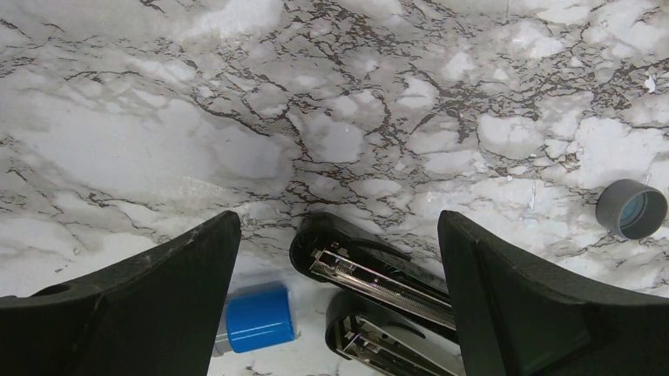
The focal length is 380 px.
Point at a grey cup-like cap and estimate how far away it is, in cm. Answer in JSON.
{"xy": [631, 205], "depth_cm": 22.4}
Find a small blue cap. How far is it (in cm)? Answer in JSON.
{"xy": [259, 312], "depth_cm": 18.8}
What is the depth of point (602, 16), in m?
0.188
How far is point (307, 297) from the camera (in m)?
0.212
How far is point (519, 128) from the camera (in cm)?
20.0
